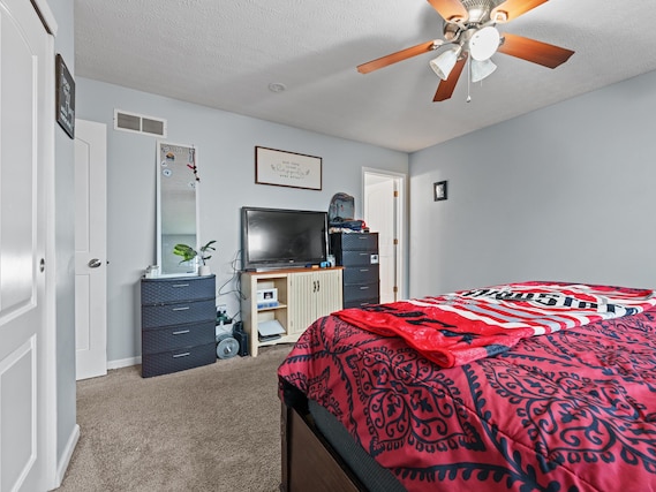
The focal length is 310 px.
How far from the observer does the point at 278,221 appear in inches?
138

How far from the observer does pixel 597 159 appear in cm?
266

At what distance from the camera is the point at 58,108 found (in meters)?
1.52

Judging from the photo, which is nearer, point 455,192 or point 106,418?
point 106,418

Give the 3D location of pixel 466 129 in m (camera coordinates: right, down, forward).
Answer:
(1.70, -1.43, 3.69)

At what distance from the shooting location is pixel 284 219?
139 inches

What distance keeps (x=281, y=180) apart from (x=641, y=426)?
3.49 metres

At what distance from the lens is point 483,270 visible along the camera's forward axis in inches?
143

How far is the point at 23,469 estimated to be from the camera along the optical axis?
1187 millimetres

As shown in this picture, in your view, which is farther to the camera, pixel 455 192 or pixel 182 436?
pixel 455 192

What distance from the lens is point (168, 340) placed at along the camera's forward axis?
2.67m

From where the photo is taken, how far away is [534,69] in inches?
93.9

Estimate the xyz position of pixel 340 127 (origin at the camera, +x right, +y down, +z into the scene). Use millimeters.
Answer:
(162, -1426, 3695)

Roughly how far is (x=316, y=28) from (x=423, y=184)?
291cm

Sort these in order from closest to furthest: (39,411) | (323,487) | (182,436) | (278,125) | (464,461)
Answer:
1. (464,461)
2. (323,487)
3. (39,411)
4. (182,436)
5. (278,125)

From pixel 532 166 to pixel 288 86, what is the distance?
260cm

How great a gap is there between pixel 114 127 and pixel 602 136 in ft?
14.2

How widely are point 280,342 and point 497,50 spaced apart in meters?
3.01

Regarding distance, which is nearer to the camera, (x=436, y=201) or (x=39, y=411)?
(x=39, y=411)

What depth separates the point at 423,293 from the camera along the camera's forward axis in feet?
14.6

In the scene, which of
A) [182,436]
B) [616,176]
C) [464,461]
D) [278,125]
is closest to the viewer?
[464,461]

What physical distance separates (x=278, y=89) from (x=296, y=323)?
7.54ft

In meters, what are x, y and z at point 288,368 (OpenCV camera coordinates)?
(-0.15, 0.47, 1.21)
